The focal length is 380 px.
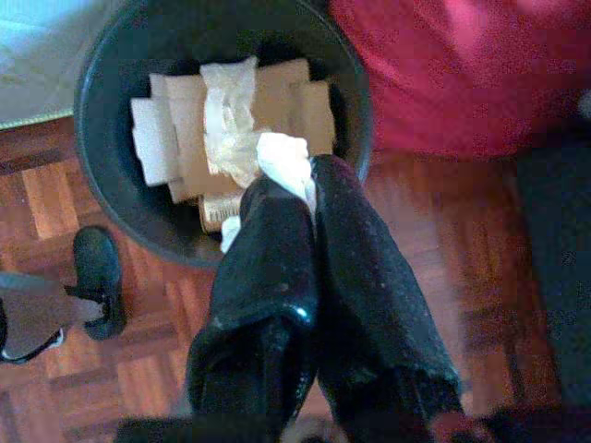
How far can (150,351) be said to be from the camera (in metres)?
0.674

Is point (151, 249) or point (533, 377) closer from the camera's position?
point (151, 249)

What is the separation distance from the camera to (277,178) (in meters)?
0.075

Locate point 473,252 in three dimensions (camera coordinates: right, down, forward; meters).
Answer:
(0.326, 0.065, 0.676)

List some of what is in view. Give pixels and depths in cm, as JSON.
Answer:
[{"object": "reddish wooden parquet floor", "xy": [65, 194], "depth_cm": 65.1}, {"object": "round black bin", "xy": [102, 194], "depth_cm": 36.8}]

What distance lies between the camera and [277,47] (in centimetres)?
45.3

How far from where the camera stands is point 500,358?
2.295ft

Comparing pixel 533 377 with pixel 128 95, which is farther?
pixel 533 377

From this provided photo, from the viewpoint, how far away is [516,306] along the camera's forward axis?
2.253ft

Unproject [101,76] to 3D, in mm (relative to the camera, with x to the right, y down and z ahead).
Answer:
(-195, -141, 371)

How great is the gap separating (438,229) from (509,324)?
23.0cm

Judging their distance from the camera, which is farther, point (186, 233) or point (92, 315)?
point (92, 315)

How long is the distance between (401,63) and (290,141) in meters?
0.321

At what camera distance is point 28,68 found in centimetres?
47.8

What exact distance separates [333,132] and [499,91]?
179 millimetres

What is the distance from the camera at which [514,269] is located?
0.677 meters

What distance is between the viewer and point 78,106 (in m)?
0.359

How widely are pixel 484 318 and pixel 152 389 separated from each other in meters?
0.630
